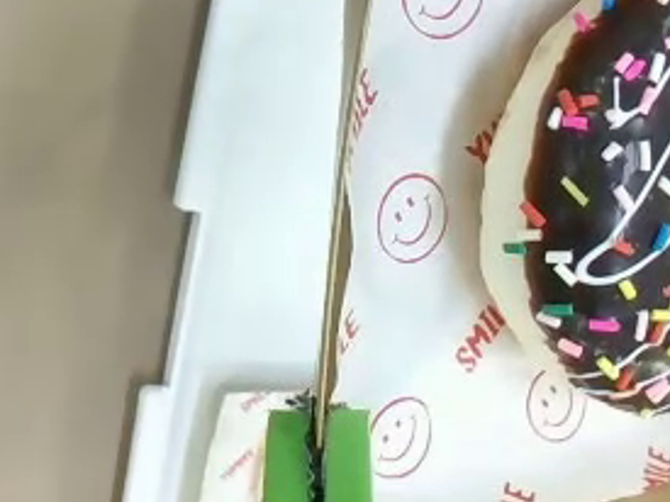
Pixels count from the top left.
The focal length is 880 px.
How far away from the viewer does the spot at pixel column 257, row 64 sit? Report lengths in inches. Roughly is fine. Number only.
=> 19
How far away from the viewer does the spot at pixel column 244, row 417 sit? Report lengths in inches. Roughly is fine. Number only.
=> 20
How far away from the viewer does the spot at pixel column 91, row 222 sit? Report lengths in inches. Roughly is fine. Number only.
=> 18
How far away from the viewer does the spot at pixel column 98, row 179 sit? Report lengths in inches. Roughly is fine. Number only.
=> 18
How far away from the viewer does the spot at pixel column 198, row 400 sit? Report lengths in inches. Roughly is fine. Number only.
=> 20
